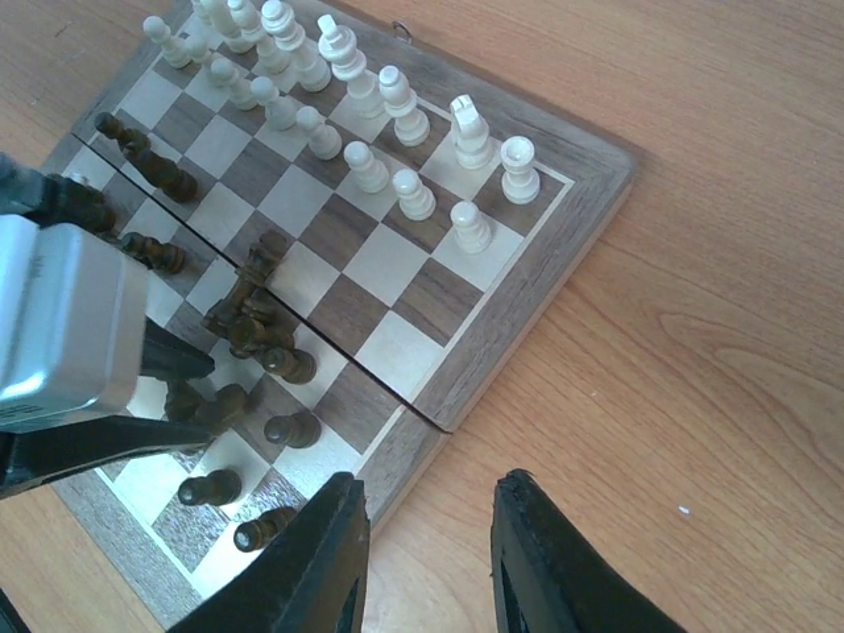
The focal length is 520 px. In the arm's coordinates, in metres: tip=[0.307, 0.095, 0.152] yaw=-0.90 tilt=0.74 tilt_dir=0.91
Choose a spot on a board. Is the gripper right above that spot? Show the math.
Board: at (412, 322)
Spot straight below the gripper: (499, 474)
Error right in the picture: about -0.033 m
Error up in the picture: about 0.065 m
Picture right, in the arm's axes = (cos(yaw), sin(yaw)) = (cos(-0.90), sin(-0.90)) = (0.622, -0.783)
Picture up, in the arm's axes = (-sin(yaw), cos(yaw)) = (0.783, 0.622)
Move = error right * picture right + error up * picture up = -0.033 * (0.622, -0.783) + 0.065 * (0.783, 0.622) = (0.030, 0.066) m
New position = tip + move = (0.307, 0.095) + (0.030, 0.066) = (0.337, 0.161) m
Length of the move = sqrt(0.030^2 + 0.066^2) = 0.072 m
Lined up (within 0.02 m)? 0.072 >= 0.02, so no
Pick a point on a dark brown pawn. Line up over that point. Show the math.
Dark brown pawn: at (160, 170)
Spot straight below the gripper: (499, 474)
Error right in the picture: about -0.155 m
Error up in the picture: about 0.141 m
Picture right, in the arm's axes = (cos(yaw), sin(yaw)) = (cos(-0.90), sin(-0.90)) = (0.622, -0.783)
Picture up, in the arm's axes = (-sin(yaw), cos(yaw)) = (0.783, 0.622)
Move = error right * picture right + error up * picture up = -0.155 * (0.622, -0.783) + 0.141 * (0.783, 0.622) = (0.014, 0.209) m
New position = tip + move = (0.307, 0.095) + (0.014, 0.209) = (0.321, 0.304) m
Length of the move = sqrt(0.014^2 + 0.209^2) = 0.209 m
Lined up to begin with (within 0.02 m)? 0.209 >= 0.02, so no
